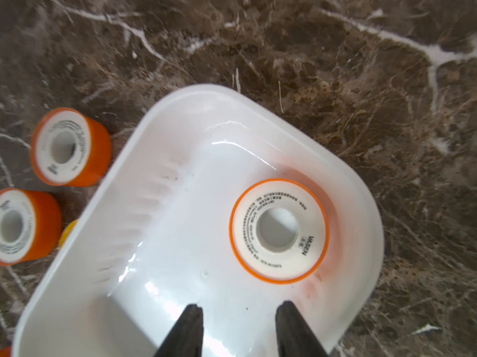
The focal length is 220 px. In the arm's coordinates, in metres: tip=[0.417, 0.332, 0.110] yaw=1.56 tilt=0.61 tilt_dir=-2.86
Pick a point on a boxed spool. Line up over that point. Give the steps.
Boxed spool: at (279, 232)
Spot straight below the gripper: (257, 276)
Gap right in the picture: about 0.016 m
Gap up in the picture: about 0.029 m
Picture right, in the arm's axes = (cos(yaw), sin(yaw)) = (cos(1.56), sin(1.56)) = (0.011, 1.000)
Picture up, in the arm's axes = (-sin(yaw), cos(yaw)) = (-1.000, 0.011)
Move = gap right * picture right + gap up * picture up = 0.016 * (0.011, 1.000) + 0.029 * (-1.000, 0.011) = (-0.029, 0.016) m
New position = tip + move = (0.417, 0.332) + (-0.029, 0.016) = (0.388, 0.348) m
Distance to move = sqrt((-0.029)^2 + 0.016^2) = 0.033 m
Lined up before moving (within 0.02 m)? 0.033 >= 0.02, so no
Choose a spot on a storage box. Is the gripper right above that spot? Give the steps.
Storage box: at (366, 213)
Spot straight below the gripper: (257, 276)
Gap right in the picture: about 0.062 m
Gap up in the picture: about 0.042 m
Picture right, in the arm's axes = (cos(yaw), sin(yaw)) = (cos(1.56), sin(1.56)) = (0.011, 1.000)
Picture up, in the arm's axes = (-sin(yaw), cos(yaw)) = (-1.000, 0.011)
Move = gap right * picture right + gap up * picture up = 0.062 * (0.011, 1.000) + 0.042 * (-1.000, 0.011) = (-0.041, 0.062) m
New position = tip + move = (0.417, 0.332) + (-0.041, 0.062) = (0.376, 0.394) m
Distance to move = sqrt((-0.041)^2 + 0.062^2) = 0.074 m
Lined up (within 0.02 m)? 0.074 >= 0.02, so no
